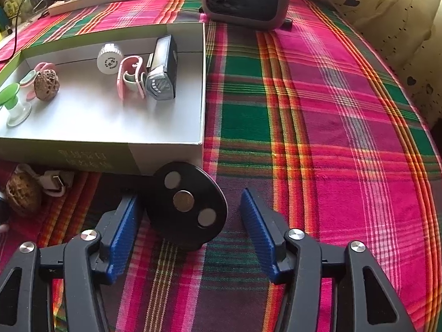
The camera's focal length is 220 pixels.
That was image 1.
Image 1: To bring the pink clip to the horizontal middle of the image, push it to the right.
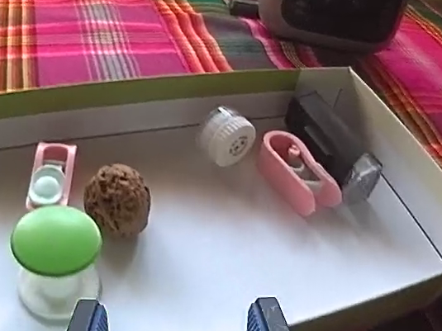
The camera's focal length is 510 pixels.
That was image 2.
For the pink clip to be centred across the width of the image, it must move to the right.
